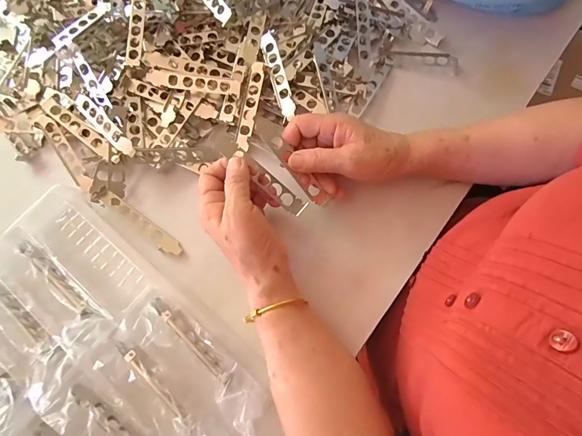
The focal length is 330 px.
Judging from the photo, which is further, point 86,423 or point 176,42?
point 176,42

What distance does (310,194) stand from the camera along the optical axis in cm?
37.0

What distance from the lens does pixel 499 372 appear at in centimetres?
19.0

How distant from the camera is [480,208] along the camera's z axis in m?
0.356

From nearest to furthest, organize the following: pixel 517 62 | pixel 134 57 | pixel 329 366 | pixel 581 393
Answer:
pixel 581 393
pixel 329 366
pixel 134 57
pixel 517 62

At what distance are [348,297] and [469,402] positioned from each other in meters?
0.198

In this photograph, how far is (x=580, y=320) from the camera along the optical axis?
0.185 meters

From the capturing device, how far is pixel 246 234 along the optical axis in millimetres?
302

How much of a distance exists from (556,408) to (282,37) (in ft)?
1.482

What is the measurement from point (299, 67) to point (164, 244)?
0.900 feet

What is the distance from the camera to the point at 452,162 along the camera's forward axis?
1.183 ft

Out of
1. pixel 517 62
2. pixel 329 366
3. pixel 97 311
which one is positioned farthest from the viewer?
pixel 517 62

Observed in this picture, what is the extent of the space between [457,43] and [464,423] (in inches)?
18.36

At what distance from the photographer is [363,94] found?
0.418 metres

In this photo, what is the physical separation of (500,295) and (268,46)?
37.4 centimetres

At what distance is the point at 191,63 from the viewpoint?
412 millimetres

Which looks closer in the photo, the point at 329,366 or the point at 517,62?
the point at 329,366

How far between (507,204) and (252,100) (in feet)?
1.009

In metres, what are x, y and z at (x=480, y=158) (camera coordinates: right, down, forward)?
(0.206, -0.064, 0.360)

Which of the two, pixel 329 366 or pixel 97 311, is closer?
pixel 329 366

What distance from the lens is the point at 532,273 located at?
0.699ft

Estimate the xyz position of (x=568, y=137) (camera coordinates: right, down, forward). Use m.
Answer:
(0.278, -0.081, 0.331)

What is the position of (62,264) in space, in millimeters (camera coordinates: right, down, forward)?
(-249, 51, 361)
